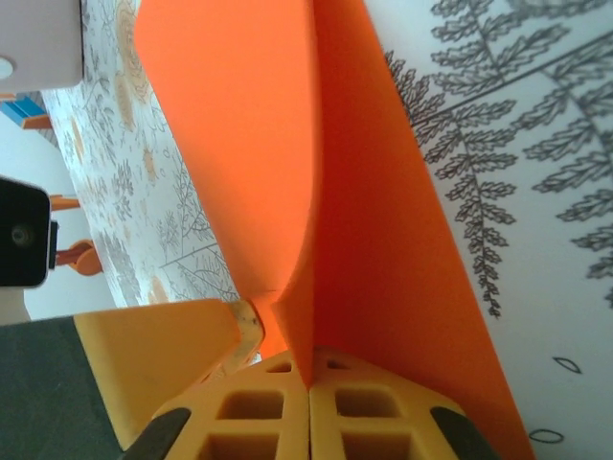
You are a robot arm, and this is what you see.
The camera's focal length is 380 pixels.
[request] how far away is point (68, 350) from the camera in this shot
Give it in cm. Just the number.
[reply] 9.3
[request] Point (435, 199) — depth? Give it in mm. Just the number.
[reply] 62
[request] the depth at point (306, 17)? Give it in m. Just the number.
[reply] 0.071
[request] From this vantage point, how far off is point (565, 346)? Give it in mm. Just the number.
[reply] 53
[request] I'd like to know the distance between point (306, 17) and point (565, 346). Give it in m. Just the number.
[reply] 0.069
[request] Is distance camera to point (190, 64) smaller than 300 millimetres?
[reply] yes
